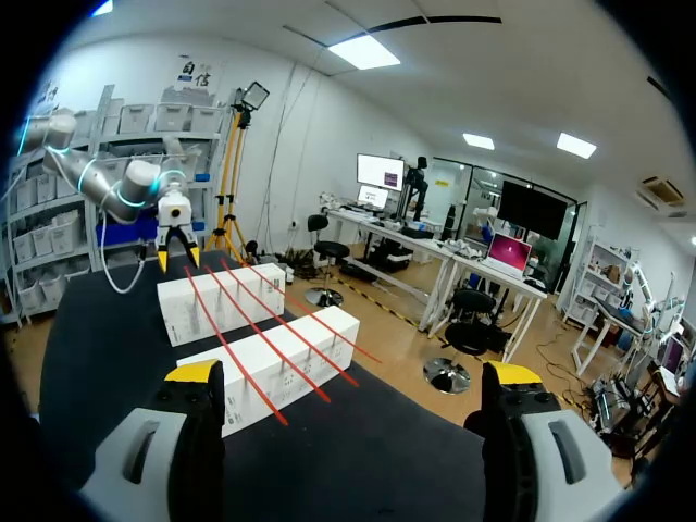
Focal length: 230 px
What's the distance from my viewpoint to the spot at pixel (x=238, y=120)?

1.44 metres

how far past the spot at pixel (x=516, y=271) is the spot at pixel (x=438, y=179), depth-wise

3.77 metres

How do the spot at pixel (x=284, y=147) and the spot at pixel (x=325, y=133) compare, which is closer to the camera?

the spot at pixel (x=284, y=147)

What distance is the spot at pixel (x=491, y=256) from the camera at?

1.69 metres

